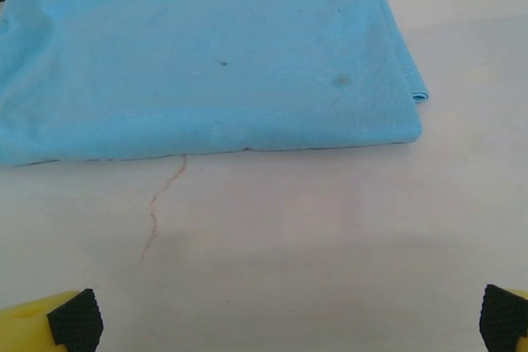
Is the cloth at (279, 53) at a distance of less than 4 inches from the tips of the gripper fingers?
[A] Yes
[B] No
B
